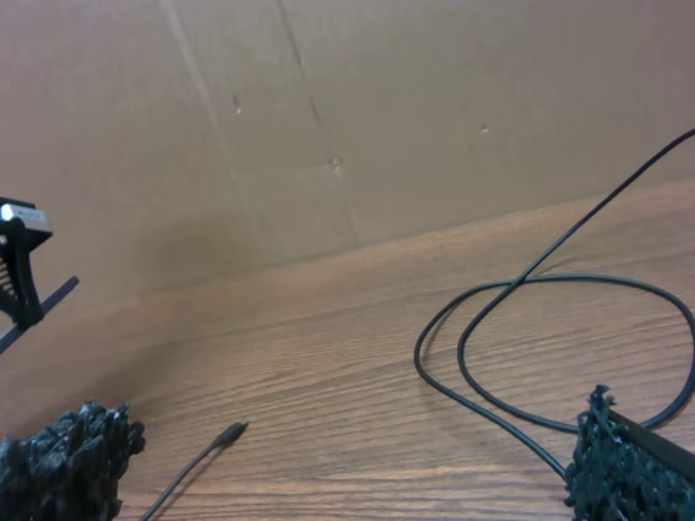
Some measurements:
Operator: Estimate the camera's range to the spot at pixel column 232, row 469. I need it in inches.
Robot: 14.2 in
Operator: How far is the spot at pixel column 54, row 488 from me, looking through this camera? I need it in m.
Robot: 0.074 m
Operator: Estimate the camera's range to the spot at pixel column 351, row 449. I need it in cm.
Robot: 34.1 cm
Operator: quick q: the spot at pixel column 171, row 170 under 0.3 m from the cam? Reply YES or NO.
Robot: NO
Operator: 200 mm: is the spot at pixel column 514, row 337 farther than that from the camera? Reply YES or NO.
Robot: YES
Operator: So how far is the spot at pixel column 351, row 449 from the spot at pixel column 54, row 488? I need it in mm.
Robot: 290 mm
